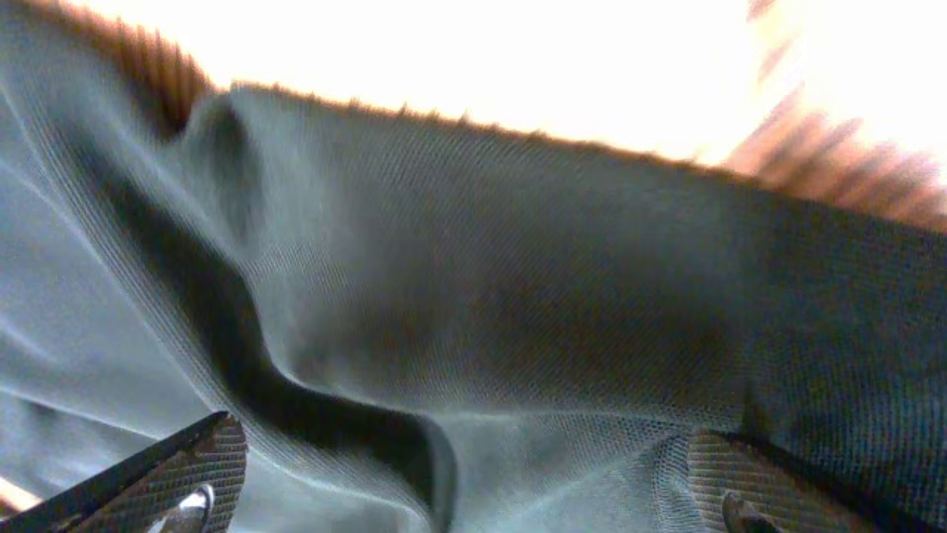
Operator: the depth at the fabric at (x=471, y=308)?
A) 0.5 inches
B) 1.9 inches
C) 4.0 inches
D) 1.0 inches
Robot: C
Operator: Move the jaws to point at the fabric at (x=471, y=308): how far each way?
A) right by 0.0 inches; up by 0.8 inches
B) right by 0.0 inches; down by 0.8 inches
Robot: A
